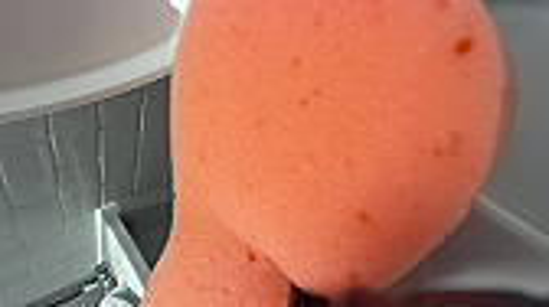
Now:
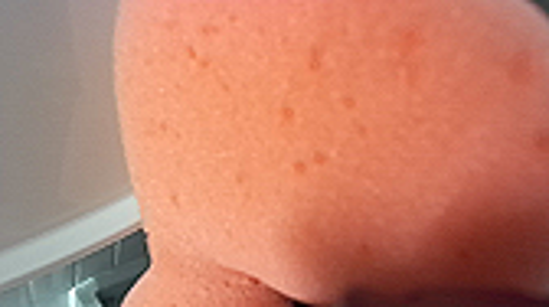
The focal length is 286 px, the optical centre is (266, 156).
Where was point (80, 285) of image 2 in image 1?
[105, 207]
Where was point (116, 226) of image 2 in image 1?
[127, 79]
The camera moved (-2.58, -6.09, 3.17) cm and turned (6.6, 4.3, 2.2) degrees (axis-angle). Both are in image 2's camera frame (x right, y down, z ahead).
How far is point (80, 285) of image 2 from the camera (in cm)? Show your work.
Match in image 1: (105, 207)
Lens distortion: small
Corrected for the turn = (105, 207) rotated by (-6.6, -4.3, -2.2) degrees = (73, 252)
Disparity in y = 252 - 285 = -33 px
Pixels from centre = 252 - 156 = 96 px
Depth = (focal length · move down - pixels from centre · move ahead) / disparity = (286 · (-6.09) - 96 · 3.17) / (-33) = (-1741.74 - 304.32) / (-33) = -2046.06 / (-33) = 62.0 cm
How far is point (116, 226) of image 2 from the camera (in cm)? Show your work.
Match in image 1: (127, 79)
Lens distortion: small
Corrected for the turn = (127, 79) rotated by (-6.6, -4.3, -2.2) degrees = (101, 117)
Disparity in y = 117 - 226 = -109 px
Pixels from centre = 117 - 156 = -39 px
Depth = (focal length · move down - pixels from centre · move ahead) / disparity = (286 · (-6.09) - (-39) · 3.17) / (-109) = (-1741.74 - (-123.63)) / (-109) = -1618.11 / (-109) = 14.8 cm
